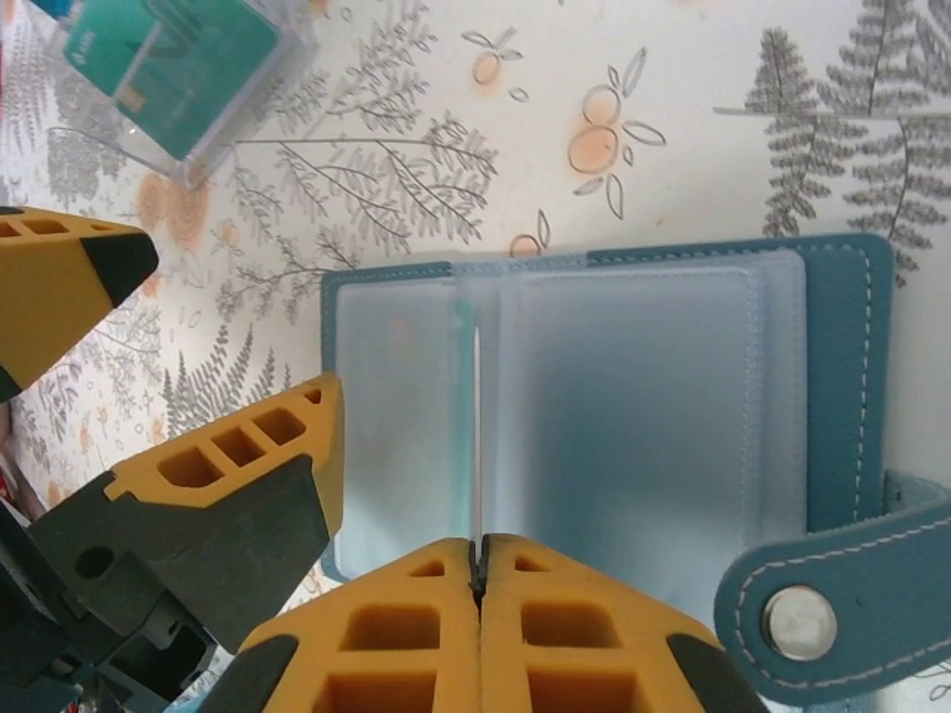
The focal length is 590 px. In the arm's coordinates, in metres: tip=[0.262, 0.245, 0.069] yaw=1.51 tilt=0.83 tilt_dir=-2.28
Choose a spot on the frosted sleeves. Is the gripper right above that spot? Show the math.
Frosted sleeves: pixel (639, 401)
Where the gripper would land: (622, 509)
Offset right in the image ≈ 0.004 m
Offset up in the image ≈ 0.024 m
Image right, in the arm's axes = (cos(yaw), sin(yaw)) = (cos(1.51), sin(1.51)) = (0.061, 0.998)
Image up, in the arm's axes = (-sin(yaw), cos(yaw)) = (-0.998, 0.061)
Move = offset right · image right + offset up · image up = 0.004 · (0.061, 0.998) + 0.024 · (-0.998, 0.061) = (-0.024, 0.005) m
New position = tip + move = (0.262, 0.245) + (-0.024, 0.005) = (0.238, 0.250) m
Length of the move = √((-0.024)² + 0.005²) = 0.025 m
Lined up (within 0.02 m)? 0.025 ≥ 0.02, so no
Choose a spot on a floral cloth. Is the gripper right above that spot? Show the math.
Floral cloth: pixel (892, 134)
Where the gripper would land: (622, 509)
Offset right in the image ≈ 0.049 m
Offset up in the image ≈ 0.073 m
Image right, in the arm's axes = (cos(yaw), sin(yaw)) = (cos(1.51), sin(1.51)) = (0.061, 0.998)
Image up, in the arm's axes = (-sin(yaw), cos(yaw)) = (-0.998, 0.061)
Move = offset right · image right + offset up · image up = 0.049 · (0.061, 0.998) + 0.073 · (-0.998, 0.061) = (-0.070, 0.053) m
New position = tip + move = (0.262, 0.245) + (-0.070, 0.053) = (0.192, 0.298) m
Length of the move = √((-0.070)² + 0.053²) = 0.088 m
Lined up (within 0.02 m)? 0.088 ≥ 0.02, so no
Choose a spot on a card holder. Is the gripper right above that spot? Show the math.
Card holder: pixel (832, 372)
Where the gripper would land: (622, 509)
Offset right in the image ≈ 0.040 m
Offset up in the image ≈ 0.031 m
Image right, in the arm's axes = (cos(yaw), sin(yaw)) = (cos(1.51), sin(1.51)) = (0.061, 0.998)
Image up, in the arm's axes = (-sin(yaw), cos(yaw)) = (-0.998, 0.061)
Move = offset right · image right + offset up · image up = 0.040 · (0.061, 0.998) + 0.031 · (-0.998, 0.061) = (-0.028, 0.042) m
New position = tip + move = (0.262, 0.245) + (-0.028, 0.042) = (0.234, 0.287) m
Length of the move = √((-0.028)² + 0.042²) = 0.050 m
Lined up (within 0.02 m)? 0.050 ≥ 0.02, so no
